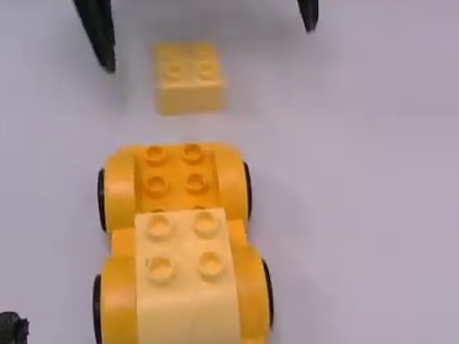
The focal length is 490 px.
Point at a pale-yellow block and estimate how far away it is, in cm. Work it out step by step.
Position in the image: (186, 287)
Endpoints: (136, 296), (236, 289)
Apparent size = √((236 − 136)² + (296 − 289)²) = 100 px
True size ≈ 3.1 cm
Distance from the camera = focal length × true size ÷ apparent size = 490 × 3.1 ÷ 100 = 15.2 cm
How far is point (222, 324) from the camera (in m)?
0.15
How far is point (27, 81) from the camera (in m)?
0.26
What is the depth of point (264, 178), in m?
0.23
